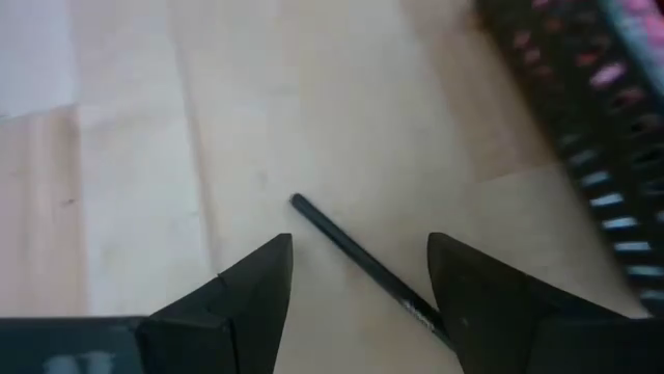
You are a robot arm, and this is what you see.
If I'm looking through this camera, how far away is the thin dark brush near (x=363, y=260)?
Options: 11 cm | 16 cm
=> 11 cm
